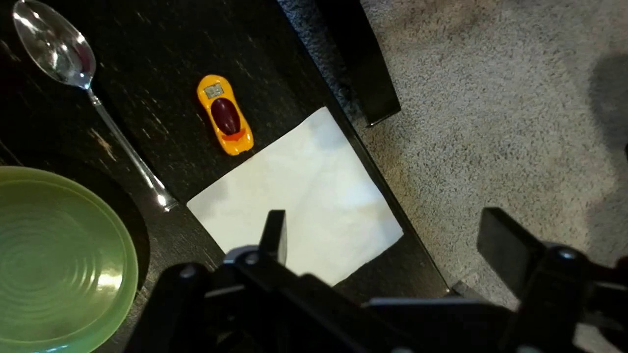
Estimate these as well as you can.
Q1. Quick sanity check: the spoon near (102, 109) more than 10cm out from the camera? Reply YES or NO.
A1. YES

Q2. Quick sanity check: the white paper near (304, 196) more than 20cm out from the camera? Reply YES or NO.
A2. YES

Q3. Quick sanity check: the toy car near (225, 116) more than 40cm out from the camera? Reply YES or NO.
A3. NO

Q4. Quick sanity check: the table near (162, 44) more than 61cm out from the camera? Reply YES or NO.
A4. NO

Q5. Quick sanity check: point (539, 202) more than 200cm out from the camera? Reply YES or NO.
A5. NO

